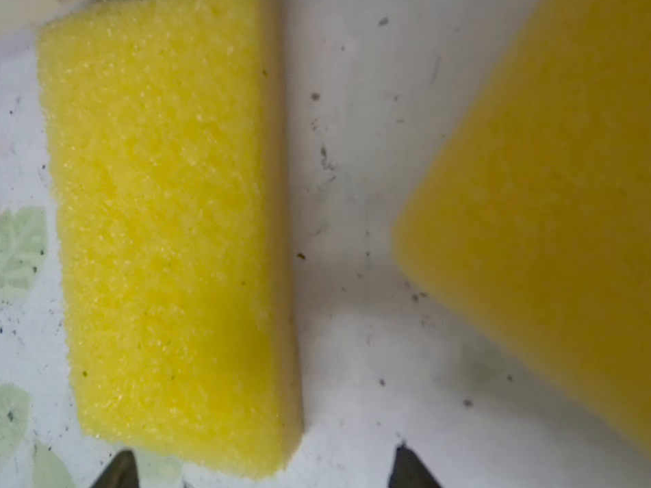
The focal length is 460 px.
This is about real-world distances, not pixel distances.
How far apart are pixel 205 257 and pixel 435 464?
0.076 metres

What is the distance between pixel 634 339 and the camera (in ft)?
0.274

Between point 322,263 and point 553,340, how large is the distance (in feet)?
0.185

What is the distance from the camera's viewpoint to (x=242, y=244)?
111 mm

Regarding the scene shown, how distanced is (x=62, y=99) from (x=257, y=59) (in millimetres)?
63

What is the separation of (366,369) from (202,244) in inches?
2.08

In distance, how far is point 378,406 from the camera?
0.127 metres

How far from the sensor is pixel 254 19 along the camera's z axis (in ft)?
0.334

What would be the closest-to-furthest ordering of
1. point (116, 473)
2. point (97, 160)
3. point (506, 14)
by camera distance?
point (116, 473)
point (506, 14)
point (97, 160)

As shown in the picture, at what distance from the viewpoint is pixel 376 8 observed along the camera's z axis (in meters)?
0.110

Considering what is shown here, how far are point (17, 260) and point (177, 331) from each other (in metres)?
0.088

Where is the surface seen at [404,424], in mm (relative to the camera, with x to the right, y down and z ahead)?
(19, 43, 125)

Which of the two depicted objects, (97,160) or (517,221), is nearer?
(517,221)

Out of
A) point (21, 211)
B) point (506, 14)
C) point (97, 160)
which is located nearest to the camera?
point (506, 14)

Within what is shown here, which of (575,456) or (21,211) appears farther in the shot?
(21,211)

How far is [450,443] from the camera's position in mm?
122

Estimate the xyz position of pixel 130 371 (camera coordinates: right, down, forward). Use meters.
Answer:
(-0.057, 0.034, 0.129)

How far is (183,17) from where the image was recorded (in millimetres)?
105

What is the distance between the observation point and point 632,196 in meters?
0.080

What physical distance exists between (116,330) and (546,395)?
111mm

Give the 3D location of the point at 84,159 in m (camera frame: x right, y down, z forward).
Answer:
(-0.070, -0.023, 0.124)

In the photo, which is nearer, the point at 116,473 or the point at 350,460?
the point at 116,473

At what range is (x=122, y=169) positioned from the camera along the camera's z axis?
0.393 ft
